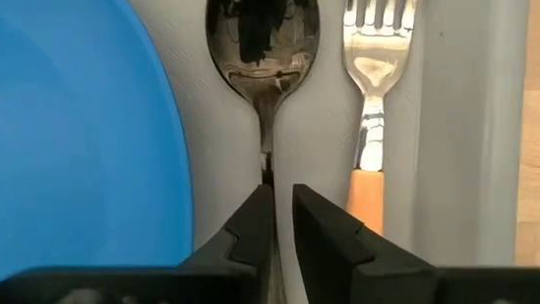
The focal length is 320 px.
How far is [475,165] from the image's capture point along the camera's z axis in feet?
0.33

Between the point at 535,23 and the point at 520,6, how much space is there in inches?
1.11

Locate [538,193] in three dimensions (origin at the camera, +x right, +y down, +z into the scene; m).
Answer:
(0.093, 0.014, 0.113)

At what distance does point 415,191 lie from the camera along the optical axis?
0.12m

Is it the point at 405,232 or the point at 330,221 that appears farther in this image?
the point at 405,232

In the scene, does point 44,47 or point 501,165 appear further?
point 44,47

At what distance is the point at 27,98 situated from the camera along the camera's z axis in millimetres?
123

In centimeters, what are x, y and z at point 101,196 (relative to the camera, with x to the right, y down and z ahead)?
(-6.5, 1.7, 12.1)

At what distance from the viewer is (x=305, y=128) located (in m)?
0.12

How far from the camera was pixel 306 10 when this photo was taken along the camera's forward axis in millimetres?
110

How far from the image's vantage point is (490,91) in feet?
0.32

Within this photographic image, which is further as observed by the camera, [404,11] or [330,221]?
[404,11]

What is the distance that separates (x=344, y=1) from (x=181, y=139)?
0.08 meters

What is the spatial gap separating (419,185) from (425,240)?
1.9 cm

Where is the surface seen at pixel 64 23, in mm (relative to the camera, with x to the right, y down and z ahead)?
(-77, -48, 114)

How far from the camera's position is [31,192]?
0.12 metres

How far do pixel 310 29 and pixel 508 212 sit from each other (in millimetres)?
82

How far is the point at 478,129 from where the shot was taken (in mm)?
99

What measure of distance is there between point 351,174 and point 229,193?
4.6 centimetres

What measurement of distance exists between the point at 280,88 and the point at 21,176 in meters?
0.11

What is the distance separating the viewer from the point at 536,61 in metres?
0.11
